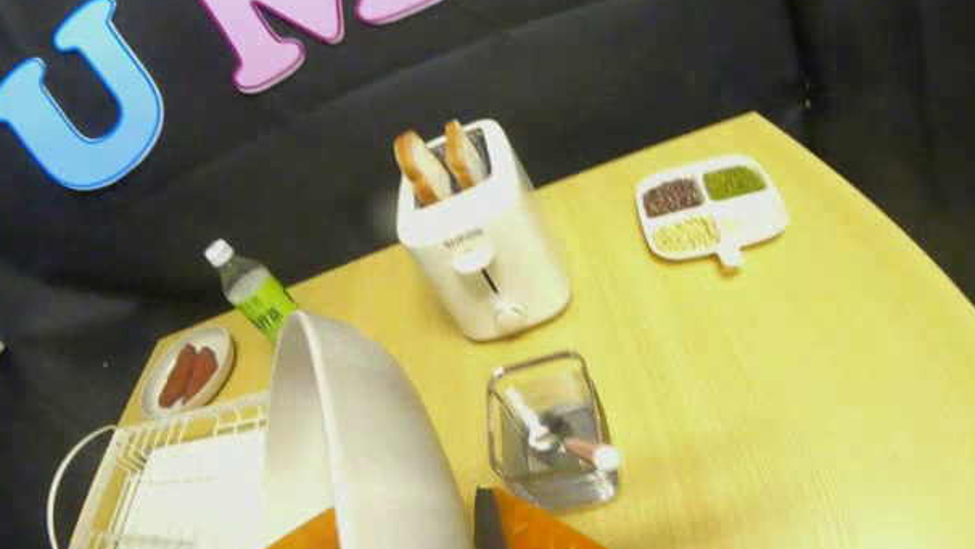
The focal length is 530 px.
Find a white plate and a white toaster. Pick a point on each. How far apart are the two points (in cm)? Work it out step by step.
White plate: at (206, 338), depth ≈ 78.5 cm
White toaster: at (485, 250), depth ≈ 43.7 cm
Gap across the image ≈ 43.1 cm
Depth gap = 78.5 − 43.7 = 34.8 cm
Straight-line distance = √(gap across the image² + depth gap²) = √(43.1² + 34.8²) = 55.4 cm
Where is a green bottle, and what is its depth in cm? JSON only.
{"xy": [256, 293], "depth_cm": 57.1}
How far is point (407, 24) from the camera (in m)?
0.635
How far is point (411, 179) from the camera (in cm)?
49.8
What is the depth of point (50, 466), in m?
0.863
